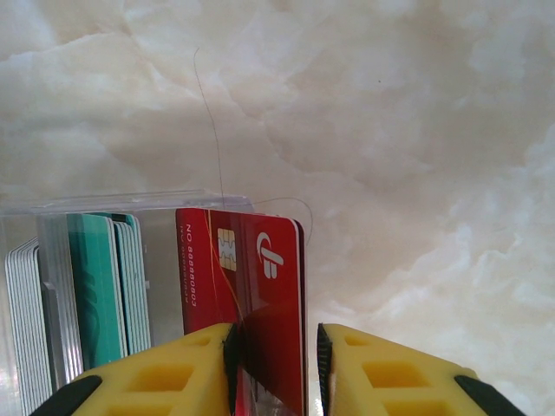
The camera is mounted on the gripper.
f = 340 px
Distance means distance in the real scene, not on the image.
The spot at pixel [353, 373] lies at a distance from the spot at pixel [212, 91] of about 130 mm.
Of the spot at pixel [353, 373] and the spot at pixel [193, 26], the shallower in depth is the spot at pixel [353, 373].
The spot at pixel [55, 209] is more remote from the camera than the spot at pixel [201, 252] by 41 mm.
The distance from the spot at pixel [170, 145] to the spot at pixel [55, 209] is 60 mm.
